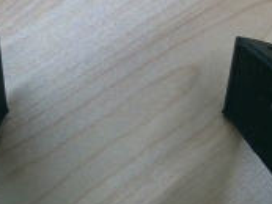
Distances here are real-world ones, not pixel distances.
Length of the straight line joining the point at column 271, row 146 and the point at column 153, row 22? Round it.
Answer:
About 2 inches
I want to know how far the point at column 48, row 63 is from the camera. Round it.
Answer:
About 4 inches
Checking: how far is the point at column 202, row 74 from the point at column 144, row 118? Round it.
Answer:
About 1 inch
What is the depth value of the point at column 153, row 22? Round it.
Answer:
About 5 inches
From the camera, how far is the point at column 202, row 74? Round it.
Answer:
About 4 inches
